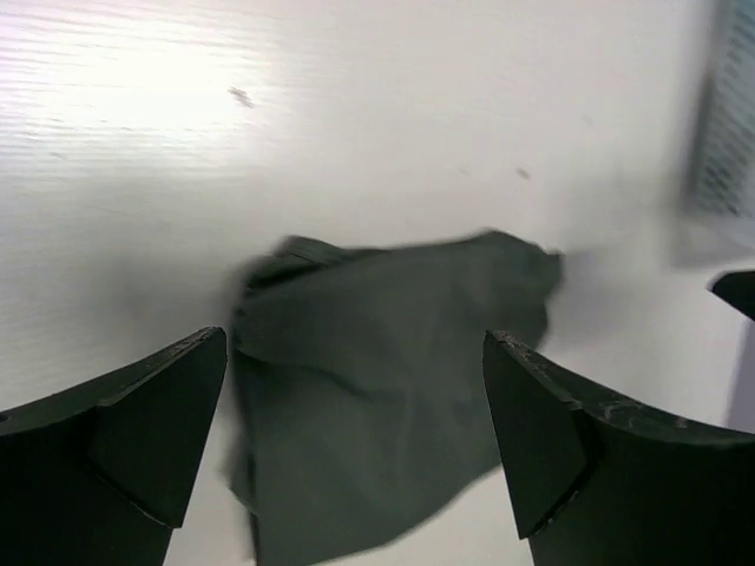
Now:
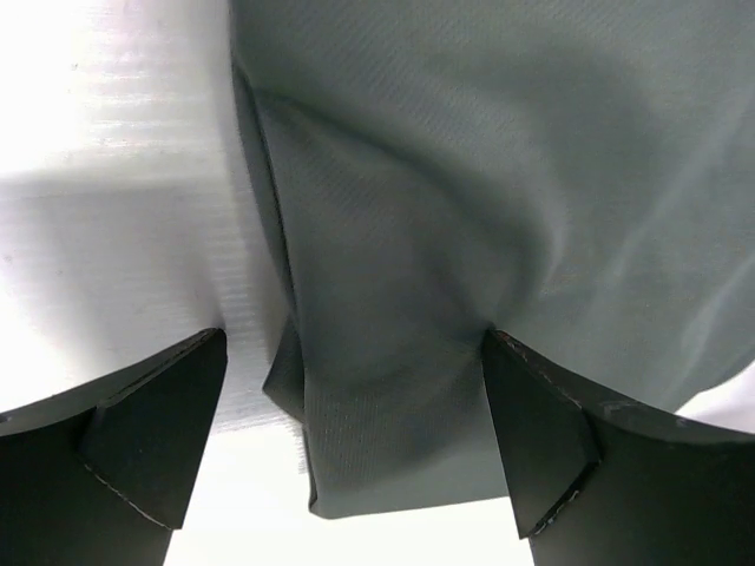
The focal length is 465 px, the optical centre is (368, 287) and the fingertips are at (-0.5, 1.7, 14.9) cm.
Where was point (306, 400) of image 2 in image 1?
[256, 465]
